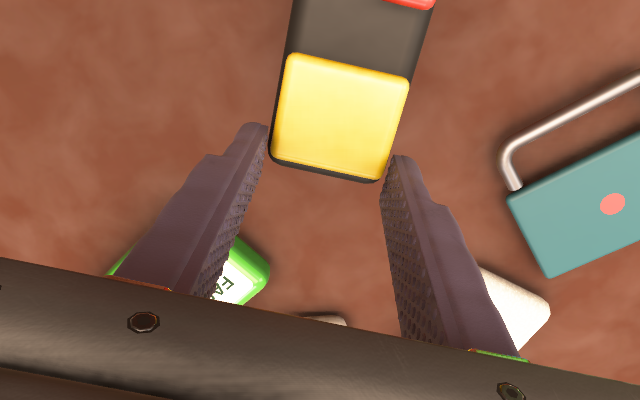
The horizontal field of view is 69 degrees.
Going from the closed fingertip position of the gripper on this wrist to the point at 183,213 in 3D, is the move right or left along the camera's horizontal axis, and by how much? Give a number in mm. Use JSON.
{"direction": "left", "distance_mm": 38}

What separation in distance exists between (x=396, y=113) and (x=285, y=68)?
1.87 inches

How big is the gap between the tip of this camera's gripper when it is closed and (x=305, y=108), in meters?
0.03

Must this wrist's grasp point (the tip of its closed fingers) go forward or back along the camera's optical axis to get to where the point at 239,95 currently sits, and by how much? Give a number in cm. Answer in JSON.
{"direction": "forward", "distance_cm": 10.3}

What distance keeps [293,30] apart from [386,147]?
0.06m

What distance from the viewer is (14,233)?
1.202 ft

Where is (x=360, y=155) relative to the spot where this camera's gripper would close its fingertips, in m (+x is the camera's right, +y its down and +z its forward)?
(0.014, -0.003, -0.013)

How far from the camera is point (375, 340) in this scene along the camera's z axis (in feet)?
0.26

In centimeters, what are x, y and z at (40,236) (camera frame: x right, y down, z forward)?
(-22.0, 2.9, 36.7)

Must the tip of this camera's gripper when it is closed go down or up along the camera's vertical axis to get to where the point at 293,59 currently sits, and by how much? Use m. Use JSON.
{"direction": "up", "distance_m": 0.038}

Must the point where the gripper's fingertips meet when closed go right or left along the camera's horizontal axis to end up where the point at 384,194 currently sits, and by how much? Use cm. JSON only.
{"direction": "right", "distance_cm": 2.5}

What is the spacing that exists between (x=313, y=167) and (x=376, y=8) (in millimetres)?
70

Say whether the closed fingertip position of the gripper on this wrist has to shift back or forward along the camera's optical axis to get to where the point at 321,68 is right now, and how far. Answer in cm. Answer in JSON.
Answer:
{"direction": "back", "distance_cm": 2.8}

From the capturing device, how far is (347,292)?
378 millimetres

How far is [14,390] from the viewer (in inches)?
2.19

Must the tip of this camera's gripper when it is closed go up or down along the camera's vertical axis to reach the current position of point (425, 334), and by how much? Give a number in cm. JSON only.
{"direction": "down", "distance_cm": 4.9}

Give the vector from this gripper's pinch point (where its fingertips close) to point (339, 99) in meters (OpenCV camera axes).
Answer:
(0.005, -0.024, -0.023)

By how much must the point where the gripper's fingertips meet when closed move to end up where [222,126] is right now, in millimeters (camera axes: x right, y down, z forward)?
(-70, -35, 113)

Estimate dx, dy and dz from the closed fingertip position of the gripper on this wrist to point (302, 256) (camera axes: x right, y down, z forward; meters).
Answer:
(-0.016, 0.060, 0.157)

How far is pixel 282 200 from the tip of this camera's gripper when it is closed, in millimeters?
140
